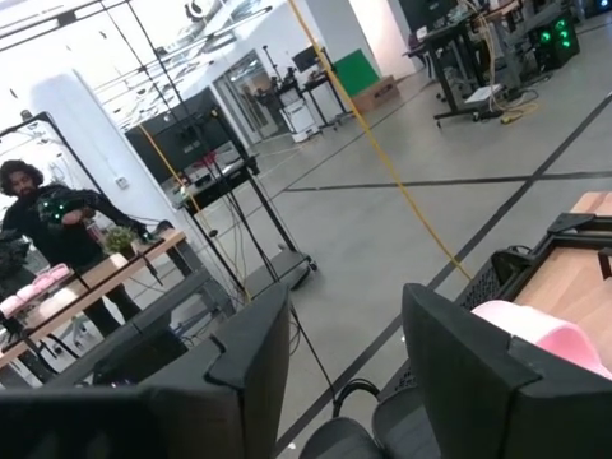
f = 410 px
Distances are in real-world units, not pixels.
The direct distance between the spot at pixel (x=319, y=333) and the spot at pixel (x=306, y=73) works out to 15.6 feet.
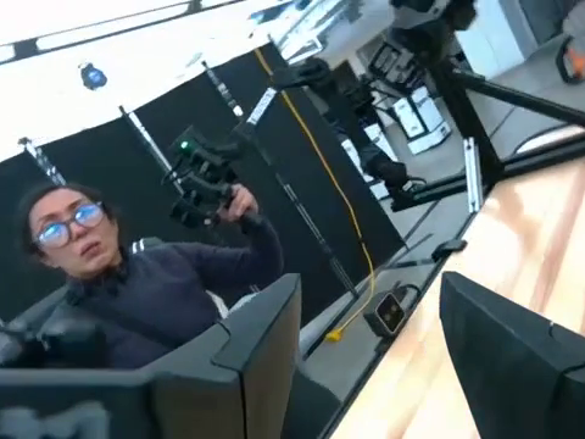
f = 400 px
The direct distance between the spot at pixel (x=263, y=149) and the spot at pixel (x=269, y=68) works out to 1.6 feet.
